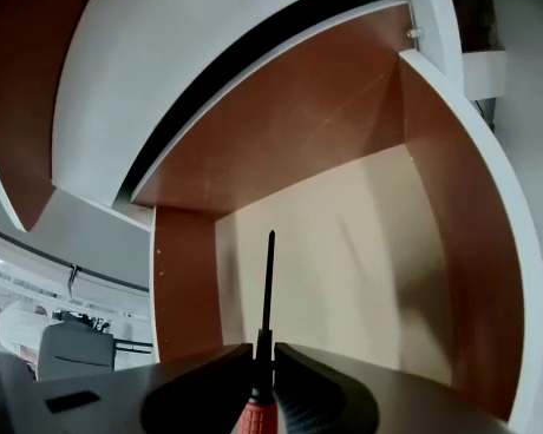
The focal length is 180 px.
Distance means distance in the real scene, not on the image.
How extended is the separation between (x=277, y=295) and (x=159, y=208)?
0.178 meters

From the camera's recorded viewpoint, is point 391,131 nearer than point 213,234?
Yes

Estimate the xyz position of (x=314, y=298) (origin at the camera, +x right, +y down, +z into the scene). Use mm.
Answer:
(43, 79, 158)

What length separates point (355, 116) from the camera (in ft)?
0.408

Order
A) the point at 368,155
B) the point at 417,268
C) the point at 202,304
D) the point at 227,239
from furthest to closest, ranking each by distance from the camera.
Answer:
the point at 227,239 > the point at 202,304 > the point at 368,155 > the point at 417,268

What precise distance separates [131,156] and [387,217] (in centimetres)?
21.6

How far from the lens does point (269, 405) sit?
71 millimetres

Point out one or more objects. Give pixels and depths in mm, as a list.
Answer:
- open drawer (341,256): 156 mm

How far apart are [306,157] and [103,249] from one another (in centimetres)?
55.5

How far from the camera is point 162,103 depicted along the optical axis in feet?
0.292

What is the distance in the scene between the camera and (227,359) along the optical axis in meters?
0.065

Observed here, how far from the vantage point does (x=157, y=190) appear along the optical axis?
0.573 ft

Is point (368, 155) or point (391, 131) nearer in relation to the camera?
point (391, 131)

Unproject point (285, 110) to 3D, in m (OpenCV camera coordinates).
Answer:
(0.010, -0.074, 0.118)

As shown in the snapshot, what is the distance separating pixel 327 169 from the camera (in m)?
0.185

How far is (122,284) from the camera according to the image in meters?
0.387

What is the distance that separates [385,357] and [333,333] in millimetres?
53

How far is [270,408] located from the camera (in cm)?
6.9
